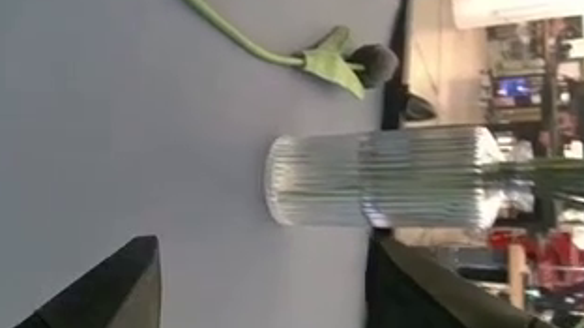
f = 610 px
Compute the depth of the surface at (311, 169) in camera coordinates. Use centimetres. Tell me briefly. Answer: It's roughly 33.6 cm from the lens.
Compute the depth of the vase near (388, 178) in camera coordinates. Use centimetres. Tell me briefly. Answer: It's roughly 32.4 cm from the lens.
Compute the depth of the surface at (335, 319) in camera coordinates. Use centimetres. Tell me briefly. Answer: It's roughly 46.0 cm from the lens.
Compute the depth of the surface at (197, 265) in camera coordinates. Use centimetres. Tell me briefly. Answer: It's roughly 27.7 cm from the lens.
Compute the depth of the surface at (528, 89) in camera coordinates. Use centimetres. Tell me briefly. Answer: It's roughly 342.8 cm from the lens.
